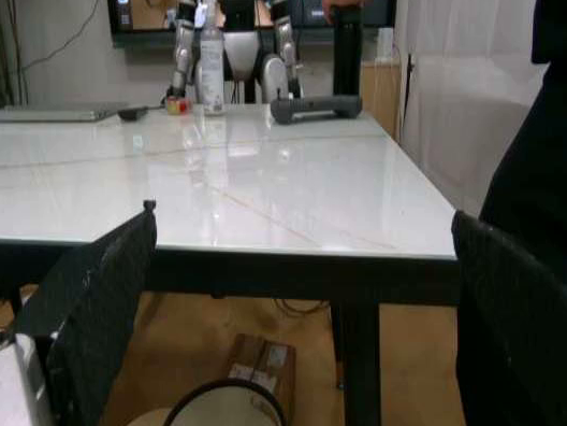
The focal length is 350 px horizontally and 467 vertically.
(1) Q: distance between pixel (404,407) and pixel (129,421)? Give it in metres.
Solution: about 0.951 metres
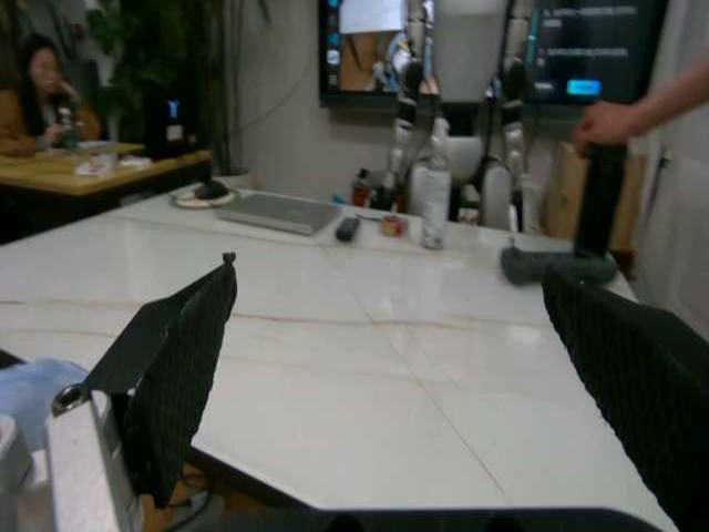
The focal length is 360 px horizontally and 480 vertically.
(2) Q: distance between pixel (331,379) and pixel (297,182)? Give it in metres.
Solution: about 2.698 metres
